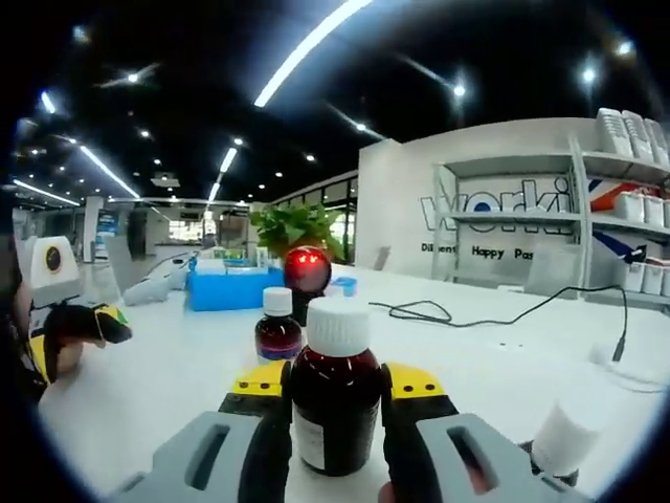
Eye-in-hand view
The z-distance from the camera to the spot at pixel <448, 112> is 2.29 m.
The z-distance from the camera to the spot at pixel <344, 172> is 4.40 m.
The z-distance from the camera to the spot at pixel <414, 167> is 2.80 m.
